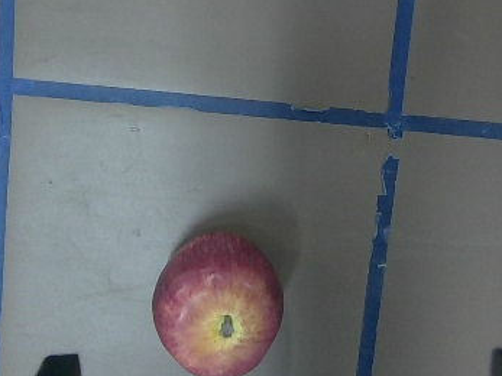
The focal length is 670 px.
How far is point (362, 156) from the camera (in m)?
0.413
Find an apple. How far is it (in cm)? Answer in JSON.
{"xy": [217, 300], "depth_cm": 36.0}
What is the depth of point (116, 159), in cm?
41.6
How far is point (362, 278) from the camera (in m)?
0.424
